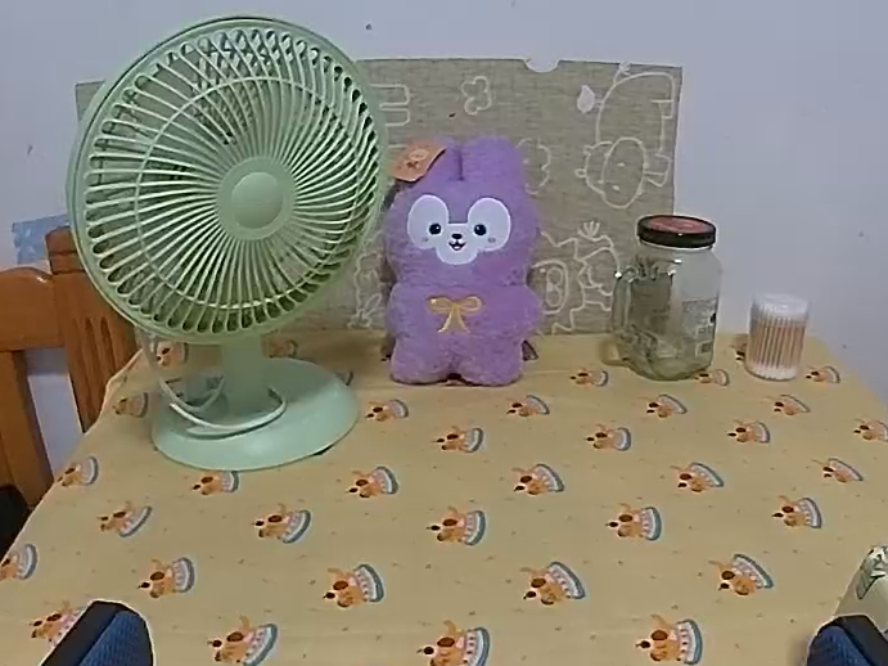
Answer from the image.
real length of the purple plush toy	21.4 centimeters
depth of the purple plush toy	67.7 centimeters
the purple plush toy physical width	12.3 centimeters
